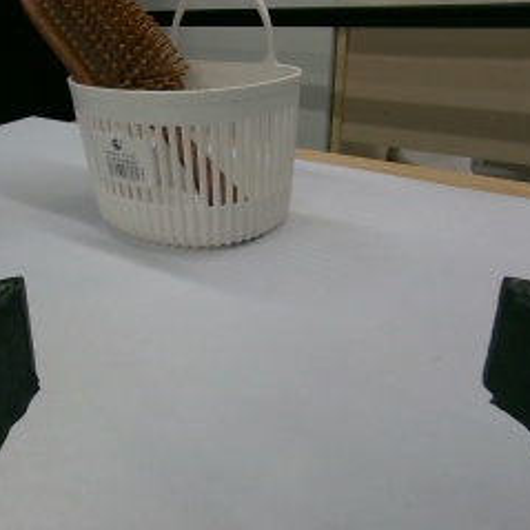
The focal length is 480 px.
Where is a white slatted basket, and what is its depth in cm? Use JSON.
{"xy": [194, 165], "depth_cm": 28.6}
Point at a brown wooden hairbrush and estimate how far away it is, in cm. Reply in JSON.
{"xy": [107, 41], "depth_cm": 32.3}
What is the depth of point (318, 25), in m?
1.109
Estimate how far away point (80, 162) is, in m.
0.491
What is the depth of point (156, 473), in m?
0.173
